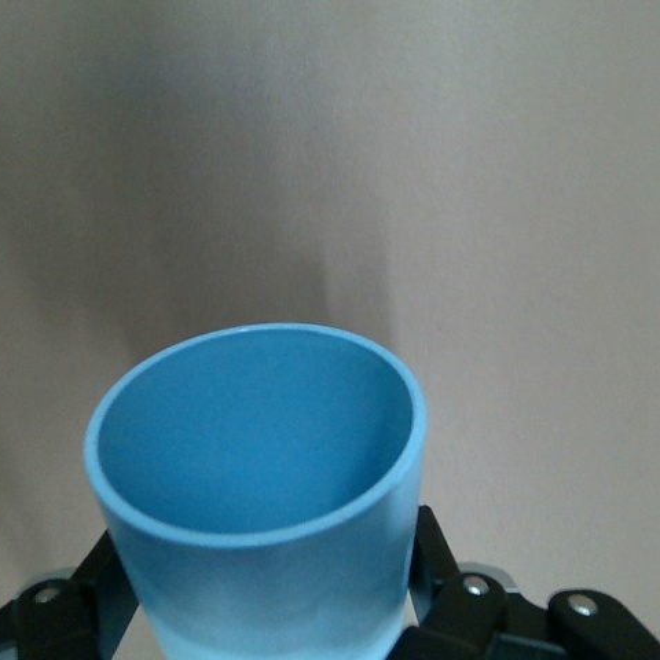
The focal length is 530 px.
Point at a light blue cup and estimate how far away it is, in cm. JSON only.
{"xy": [256, 453], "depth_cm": 16.9}
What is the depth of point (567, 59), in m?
0.21
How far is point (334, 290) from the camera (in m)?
0.21
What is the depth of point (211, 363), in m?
0.15
